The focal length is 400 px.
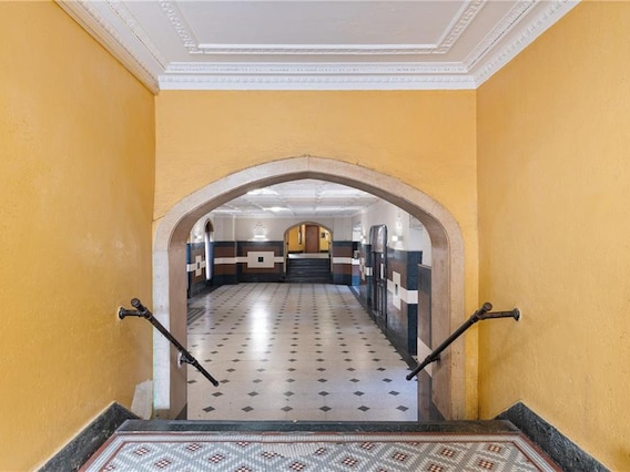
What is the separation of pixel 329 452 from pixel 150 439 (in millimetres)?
1154

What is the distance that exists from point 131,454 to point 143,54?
272cm

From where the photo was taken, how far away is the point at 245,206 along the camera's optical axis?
13.2 metres

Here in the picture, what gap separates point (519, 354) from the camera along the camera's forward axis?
8.94ft

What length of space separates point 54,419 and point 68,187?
48.2 inches

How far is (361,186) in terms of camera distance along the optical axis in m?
3.62

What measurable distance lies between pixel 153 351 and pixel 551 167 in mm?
3271

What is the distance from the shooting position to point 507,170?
2888 millimetres

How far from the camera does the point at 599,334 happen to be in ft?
6.54

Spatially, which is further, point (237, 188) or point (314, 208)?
point (314, 208)

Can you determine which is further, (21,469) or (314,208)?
(314,208)

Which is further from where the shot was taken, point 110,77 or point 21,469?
point 110,77

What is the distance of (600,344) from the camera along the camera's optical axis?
1.99m

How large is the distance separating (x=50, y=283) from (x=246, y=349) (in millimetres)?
6199

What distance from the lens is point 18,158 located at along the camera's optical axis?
5.79 ft

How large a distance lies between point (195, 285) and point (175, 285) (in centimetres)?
1145

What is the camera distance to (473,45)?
9.73ft

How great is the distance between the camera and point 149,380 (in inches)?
129

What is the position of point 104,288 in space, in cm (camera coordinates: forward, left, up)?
(255, 137, -34)

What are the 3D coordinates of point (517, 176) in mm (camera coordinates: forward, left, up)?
(2746, -1386, 407)

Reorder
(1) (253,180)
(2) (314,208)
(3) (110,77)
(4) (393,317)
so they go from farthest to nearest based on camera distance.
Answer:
(2) (314,208), (4) (393,317), (1) (253,180), (3) (110,77)

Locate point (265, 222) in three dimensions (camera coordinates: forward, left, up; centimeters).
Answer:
(1866, 234, 65)

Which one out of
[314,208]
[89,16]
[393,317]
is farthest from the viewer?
[314,208]
